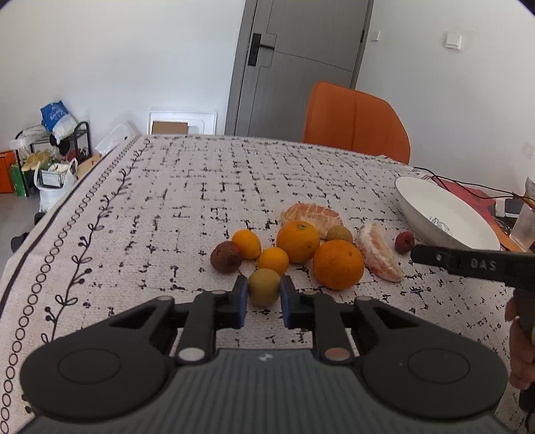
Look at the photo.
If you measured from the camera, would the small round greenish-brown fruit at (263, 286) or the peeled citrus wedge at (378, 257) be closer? the small round greenish-brown fruit
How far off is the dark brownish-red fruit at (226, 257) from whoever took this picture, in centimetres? 18.2 centimetres
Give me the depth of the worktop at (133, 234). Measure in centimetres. 20.0 centimetres
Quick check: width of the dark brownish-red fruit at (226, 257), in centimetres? 2.3 centimetres
